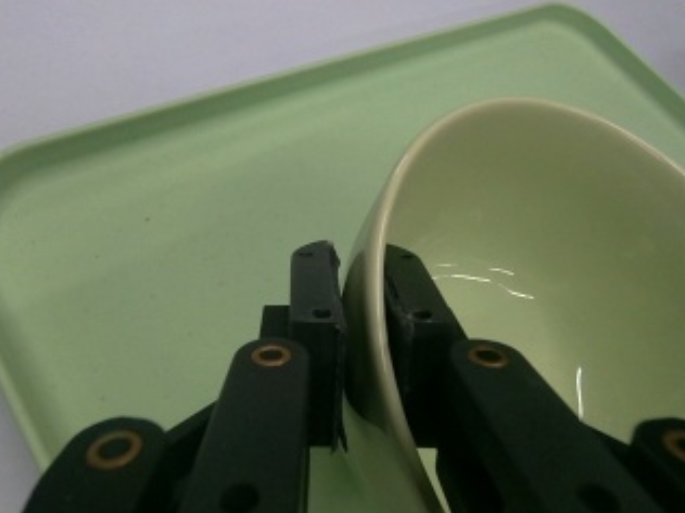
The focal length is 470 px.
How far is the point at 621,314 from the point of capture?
0.542 feet

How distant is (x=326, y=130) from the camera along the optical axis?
20.2cm

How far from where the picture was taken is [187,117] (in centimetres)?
17.4

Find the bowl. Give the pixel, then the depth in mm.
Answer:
[584, 288], 171 mm

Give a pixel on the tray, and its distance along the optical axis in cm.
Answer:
(126, 243), 14.8 cm

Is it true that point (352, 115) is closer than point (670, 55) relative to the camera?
Yes

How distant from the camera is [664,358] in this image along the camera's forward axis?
0.500 ft

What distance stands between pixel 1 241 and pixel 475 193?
0.150 metres

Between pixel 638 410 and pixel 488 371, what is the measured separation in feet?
0.379

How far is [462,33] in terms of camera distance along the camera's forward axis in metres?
0.265

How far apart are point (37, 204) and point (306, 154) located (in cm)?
10.0

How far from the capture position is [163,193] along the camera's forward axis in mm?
160

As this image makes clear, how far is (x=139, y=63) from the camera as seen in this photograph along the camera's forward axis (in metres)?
0.187

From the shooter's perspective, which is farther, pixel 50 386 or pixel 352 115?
pixel 352 115

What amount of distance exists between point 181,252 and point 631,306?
5.91 inches

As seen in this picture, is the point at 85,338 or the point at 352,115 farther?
the point at 352,115

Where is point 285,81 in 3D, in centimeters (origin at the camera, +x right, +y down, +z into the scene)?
(-2.5, -7.4, 19.7)

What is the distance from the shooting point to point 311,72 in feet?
0.670

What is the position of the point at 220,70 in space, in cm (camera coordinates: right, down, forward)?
(-5.3, -8.1, 20.0)
